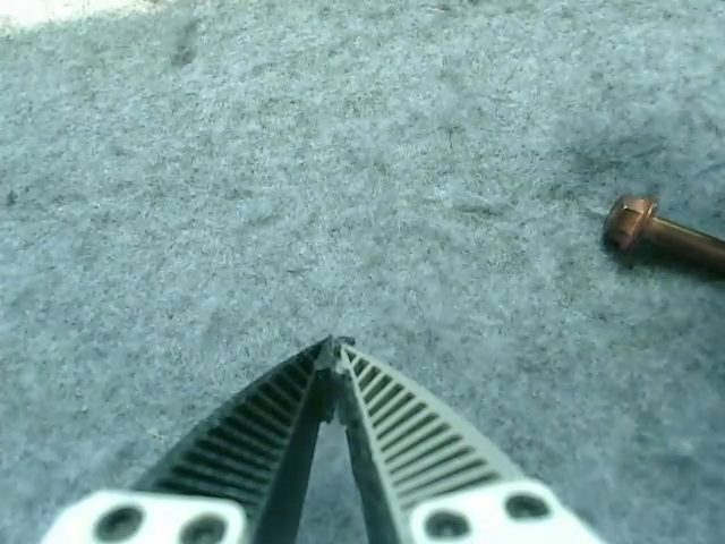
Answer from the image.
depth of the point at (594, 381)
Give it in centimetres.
16.1 centimetres.

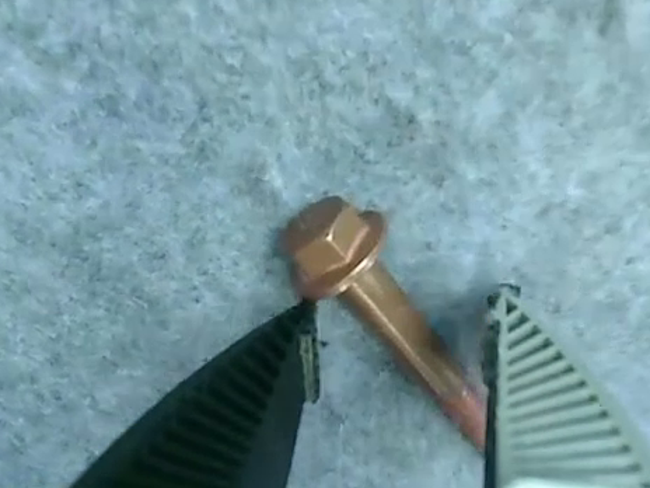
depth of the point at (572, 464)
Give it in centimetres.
8.3 centimetres.

